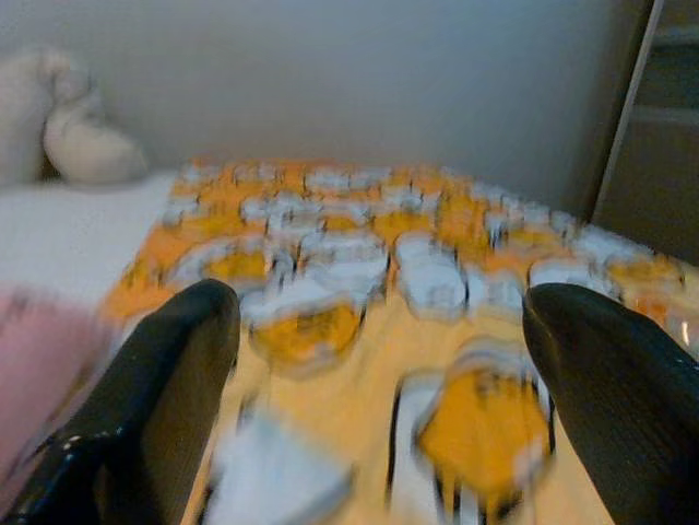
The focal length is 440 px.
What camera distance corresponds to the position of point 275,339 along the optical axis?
0.46m

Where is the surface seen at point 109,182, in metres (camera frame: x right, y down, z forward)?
(-0.537, -0.169, 0.997)

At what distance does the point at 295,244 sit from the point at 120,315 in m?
0.29

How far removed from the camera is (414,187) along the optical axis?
3.603 ft

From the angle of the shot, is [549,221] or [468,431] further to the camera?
[549,221]

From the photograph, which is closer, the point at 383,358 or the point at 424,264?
the point at 383,358

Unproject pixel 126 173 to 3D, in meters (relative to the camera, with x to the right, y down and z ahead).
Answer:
(-0.508, -0.191, 1.011)

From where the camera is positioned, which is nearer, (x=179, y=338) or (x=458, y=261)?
(x=179, y=338)

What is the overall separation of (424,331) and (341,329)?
9.0cm

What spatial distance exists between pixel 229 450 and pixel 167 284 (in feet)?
1.21

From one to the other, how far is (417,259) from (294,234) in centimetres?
22.1

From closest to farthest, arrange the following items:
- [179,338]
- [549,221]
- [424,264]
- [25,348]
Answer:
[179,338] < [25,348] < [424,264] < [549,221]

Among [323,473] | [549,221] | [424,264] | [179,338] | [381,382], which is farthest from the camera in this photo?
[549,221]

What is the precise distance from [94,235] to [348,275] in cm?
44.1

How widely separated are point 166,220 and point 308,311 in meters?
0.42

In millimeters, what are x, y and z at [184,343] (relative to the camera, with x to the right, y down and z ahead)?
(-27, 14, 72)

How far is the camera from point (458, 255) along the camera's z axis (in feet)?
2.25

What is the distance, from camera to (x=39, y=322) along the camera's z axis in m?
0.32

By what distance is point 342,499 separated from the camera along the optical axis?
0.741 ft

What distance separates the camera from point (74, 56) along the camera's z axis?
0.98 metres

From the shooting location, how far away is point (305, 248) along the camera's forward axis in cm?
69.8

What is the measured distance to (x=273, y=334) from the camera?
470 millimetres

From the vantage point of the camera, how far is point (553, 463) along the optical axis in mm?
324
